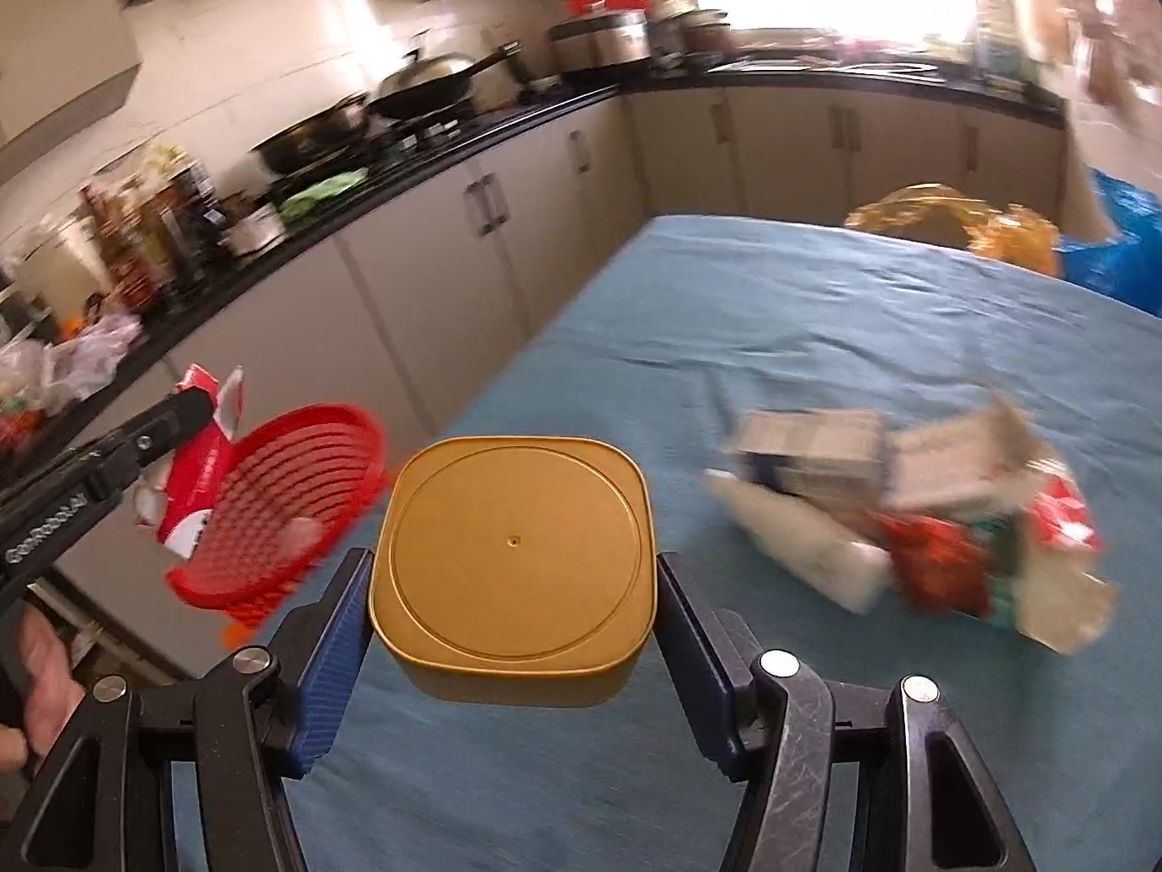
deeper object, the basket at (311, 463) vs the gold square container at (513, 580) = The basket.
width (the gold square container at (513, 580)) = 6.1 cm.
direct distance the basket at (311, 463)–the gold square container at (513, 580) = 39.2 cm.
